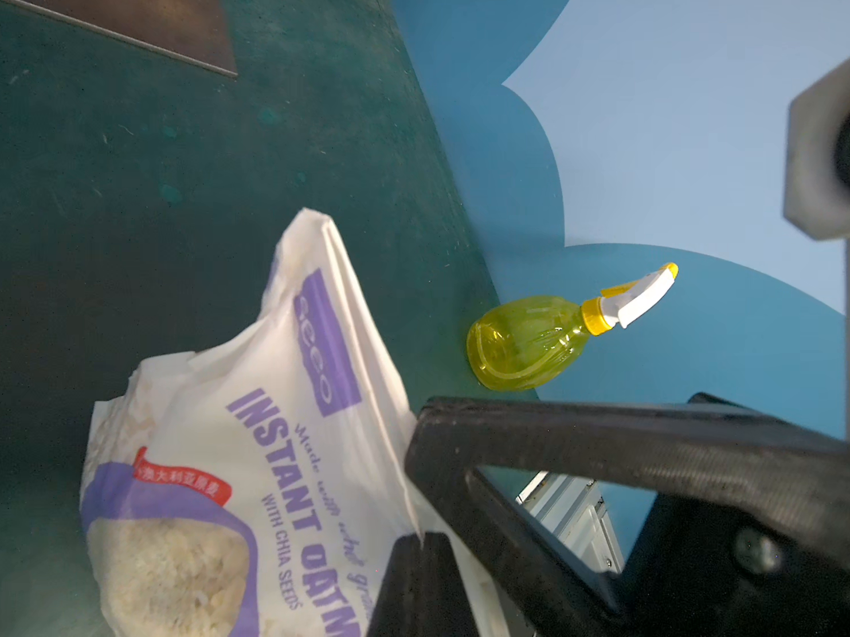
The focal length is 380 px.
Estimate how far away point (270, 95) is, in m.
0.326
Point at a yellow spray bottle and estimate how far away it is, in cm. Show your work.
Pixel: (531, 337)
Endpoints: (469, 360), (649, 307)
Apparent size = sqrt((649 - 469)**2 + (360 - 307)**2) = 188 px
Physical size ~ 17.4 cm
Depth = focal length * physical size / apparent size = 380 * 17.4 / 188 = 35.2 cm
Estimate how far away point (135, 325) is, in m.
0.223
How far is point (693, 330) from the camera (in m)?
0.424
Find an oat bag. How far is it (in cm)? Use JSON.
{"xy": [251, 502], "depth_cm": 11.3}
